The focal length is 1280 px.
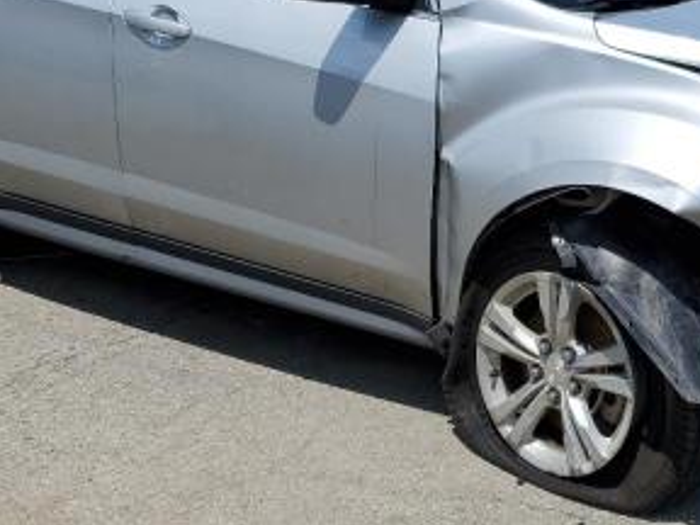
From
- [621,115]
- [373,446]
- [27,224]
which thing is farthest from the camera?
[27,224]

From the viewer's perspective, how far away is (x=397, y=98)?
350 centimetres

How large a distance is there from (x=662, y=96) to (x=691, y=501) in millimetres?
1086

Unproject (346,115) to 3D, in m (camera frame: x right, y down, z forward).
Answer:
(-0.01, -0.41, 3.60)

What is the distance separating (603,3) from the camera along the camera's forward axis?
346 centimetres

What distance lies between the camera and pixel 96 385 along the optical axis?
4210mm

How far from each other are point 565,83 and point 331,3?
0.77m

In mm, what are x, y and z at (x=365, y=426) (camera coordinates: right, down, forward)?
(50, 486, 3862)

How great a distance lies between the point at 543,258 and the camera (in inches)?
130

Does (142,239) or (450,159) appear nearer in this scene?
(450,159)

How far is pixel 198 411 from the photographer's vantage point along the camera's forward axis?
400cm

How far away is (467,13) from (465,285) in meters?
0.74

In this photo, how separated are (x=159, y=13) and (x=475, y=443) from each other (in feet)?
5.33

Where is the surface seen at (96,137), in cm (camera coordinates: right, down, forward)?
(-82, -41, 425)

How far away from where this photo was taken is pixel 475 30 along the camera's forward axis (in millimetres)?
3404

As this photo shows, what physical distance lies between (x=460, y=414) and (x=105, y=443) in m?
1.04

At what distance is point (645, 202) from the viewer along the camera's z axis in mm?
3106

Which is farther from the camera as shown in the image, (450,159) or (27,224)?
(27,224)

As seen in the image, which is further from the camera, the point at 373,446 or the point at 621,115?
the point at 373,446

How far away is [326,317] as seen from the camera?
12.8 ft

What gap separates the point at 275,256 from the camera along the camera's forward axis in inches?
154

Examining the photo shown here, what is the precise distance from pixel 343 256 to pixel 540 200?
72 centimetres

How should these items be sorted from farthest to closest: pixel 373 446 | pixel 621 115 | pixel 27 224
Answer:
pixel 27 224 → pixel 373 446 → pixel 621 115
